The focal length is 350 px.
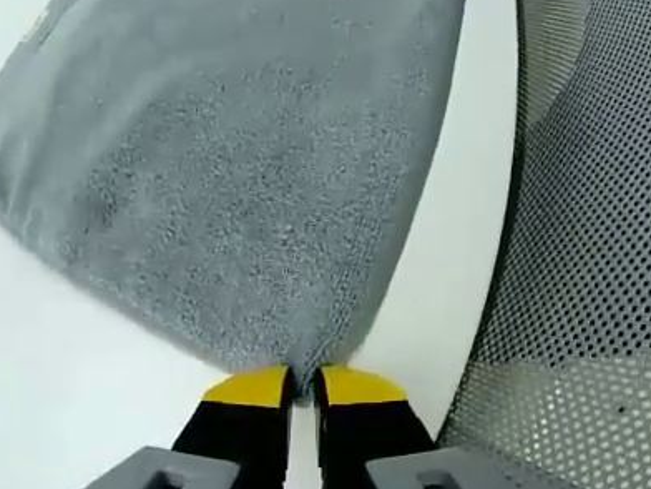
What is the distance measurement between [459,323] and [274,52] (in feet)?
0.495

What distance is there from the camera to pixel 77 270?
14.3 cm

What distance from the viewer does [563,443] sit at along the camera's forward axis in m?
0.075

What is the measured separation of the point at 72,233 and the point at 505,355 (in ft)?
0.674

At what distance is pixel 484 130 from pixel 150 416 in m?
0.196

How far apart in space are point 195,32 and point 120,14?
8.5cm

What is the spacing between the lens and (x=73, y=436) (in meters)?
0.127

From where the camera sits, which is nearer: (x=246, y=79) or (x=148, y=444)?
(x=148, y=444)

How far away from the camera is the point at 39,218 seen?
0.151 m

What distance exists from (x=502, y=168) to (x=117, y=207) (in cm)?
17.9

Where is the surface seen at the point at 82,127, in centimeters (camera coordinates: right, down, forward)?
(-14.1, -6.4, 15.9)

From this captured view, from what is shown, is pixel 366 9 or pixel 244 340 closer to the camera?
pixel 244 340

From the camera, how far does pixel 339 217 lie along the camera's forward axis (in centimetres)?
13.7

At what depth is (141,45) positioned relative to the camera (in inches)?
6.62

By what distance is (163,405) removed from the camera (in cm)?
12.9

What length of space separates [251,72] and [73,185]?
0.114m

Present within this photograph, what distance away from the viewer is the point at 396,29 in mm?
154

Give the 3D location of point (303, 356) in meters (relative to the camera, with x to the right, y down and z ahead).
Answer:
(-0.008, 0.042, 0.128)

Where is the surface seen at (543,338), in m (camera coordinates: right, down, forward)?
(0.078, 0.036, 0.106)

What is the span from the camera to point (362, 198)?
0.138 meters

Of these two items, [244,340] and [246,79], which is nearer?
[244,340]
